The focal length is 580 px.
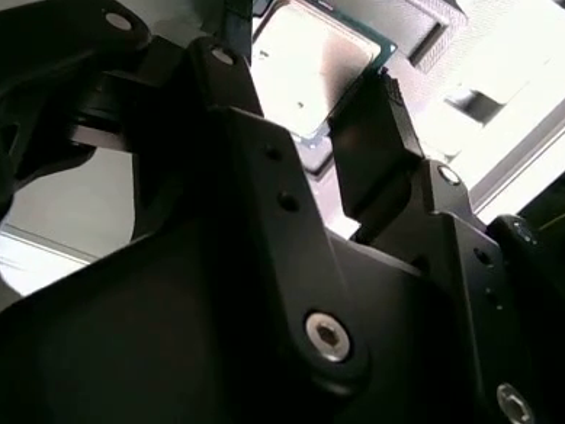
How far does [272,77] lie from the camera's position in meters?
0.152

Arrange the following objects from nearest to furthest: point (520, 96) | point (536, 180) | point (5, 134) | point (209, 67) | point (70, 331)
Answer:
point (70, 331) < point (5, 134) < point (209, 67) < point (520, 96) < point (536, 180)

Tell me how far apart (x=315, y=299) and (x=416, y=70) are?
0.352 feet

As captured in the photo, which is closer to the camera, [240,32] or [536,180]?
[240,32]

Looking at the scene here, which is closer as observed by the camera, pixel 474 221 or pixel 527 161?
pixel 474 221

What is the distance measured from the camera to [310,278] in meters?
0.075

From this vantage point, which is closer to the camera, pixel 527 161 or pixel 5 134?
pixel 5 134

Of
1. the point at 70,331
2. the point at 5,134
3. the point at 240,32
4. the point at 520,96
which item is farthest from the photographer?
the point at 520,96

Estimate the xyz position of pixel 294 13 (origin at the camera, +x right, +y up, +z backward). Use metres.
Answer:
(0.003, 0.048, -0.137)

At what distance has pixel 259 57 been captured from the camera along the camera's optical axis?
0.147 m

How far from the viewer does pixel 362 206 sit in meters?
0.143

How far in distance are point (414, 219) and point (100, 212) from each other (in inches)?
4.34

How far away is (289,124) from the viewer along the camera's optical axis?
0.163m

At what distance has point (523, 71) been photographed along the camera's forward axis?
0.170 meters

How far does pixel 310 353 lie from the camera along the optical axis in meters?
0.065

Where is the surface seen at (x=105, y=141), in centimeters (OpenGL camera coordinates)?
(-3.4, 1.4, -10.9)

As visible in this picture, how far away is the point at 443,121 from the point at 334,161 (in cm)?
4.4

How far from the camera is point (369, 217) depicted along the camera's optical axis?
140 millimetres

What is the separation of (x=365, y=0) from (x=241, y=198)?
0.078 meters

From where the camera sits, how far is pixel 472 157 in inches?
7.53

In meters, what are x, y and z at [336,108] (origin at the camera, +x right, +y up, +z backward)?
(0.015, 0.029, -0.161)

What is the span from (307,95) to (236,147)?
74 mm

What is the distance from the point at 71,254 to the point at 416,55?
14.1cm
